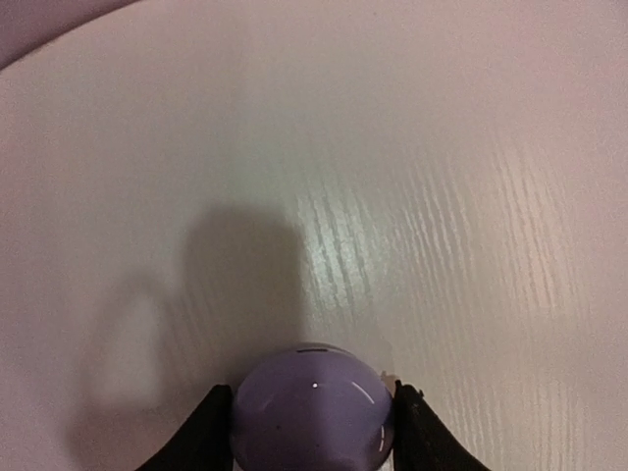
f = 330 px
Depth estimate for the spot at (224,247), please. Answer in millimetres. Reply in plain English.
About 99 mm.

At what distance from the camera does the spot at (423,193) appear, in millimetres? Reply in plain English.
Looks like 104 mm.

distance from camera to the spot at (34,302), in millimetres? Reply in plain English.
Maybe 92 mm.

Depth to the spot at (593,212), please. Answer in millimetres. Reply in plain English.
Estimated at 109 mm.

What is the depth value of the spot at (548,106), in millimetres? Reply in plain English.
I'd say 112 mm.

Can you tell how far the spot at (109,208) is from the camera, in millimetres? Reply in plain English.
The spot at (109,208) sits about 97 mm away.

